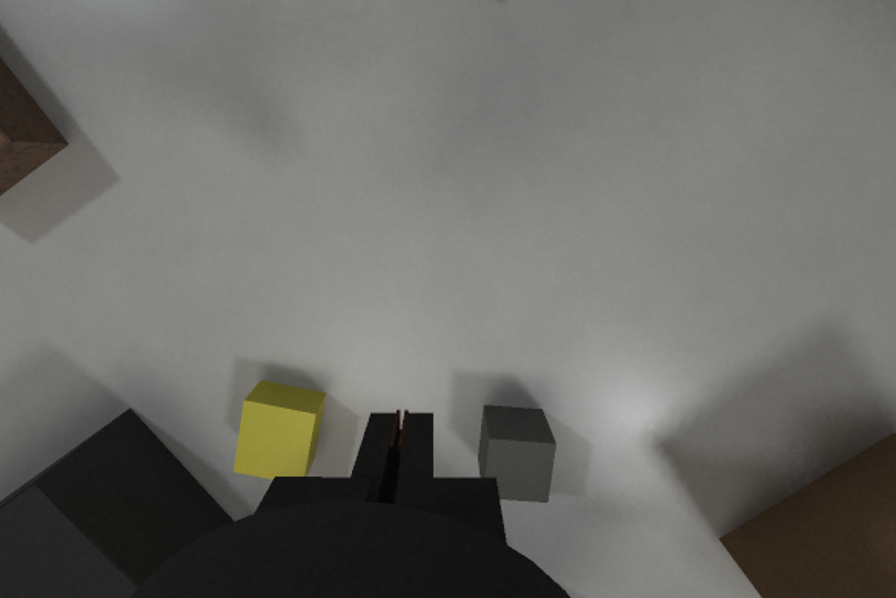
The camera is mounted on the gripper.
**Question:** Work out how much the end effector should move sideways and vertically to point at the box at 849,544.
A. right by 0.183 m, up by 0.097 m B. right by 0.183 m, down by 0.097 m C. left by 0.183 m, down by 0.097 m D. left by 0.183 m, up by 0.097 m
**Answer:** B

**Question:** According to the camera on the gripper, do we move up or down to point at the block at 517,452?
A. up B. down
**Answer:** B

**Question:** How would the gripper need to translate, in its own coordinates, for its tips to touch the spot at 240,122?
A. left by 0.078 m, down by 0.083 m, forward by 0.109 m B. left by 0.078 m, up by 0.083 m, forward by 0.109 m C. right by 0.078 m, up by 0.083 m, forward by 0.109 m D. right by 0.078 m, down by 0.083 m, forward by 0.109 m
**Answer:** B

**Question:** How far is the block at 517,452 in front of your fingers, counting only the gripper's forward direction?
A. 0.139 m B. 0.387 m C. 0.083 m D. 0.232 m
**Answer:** C

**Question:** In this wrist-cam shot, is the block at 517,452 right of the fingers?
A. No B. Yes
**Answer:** B

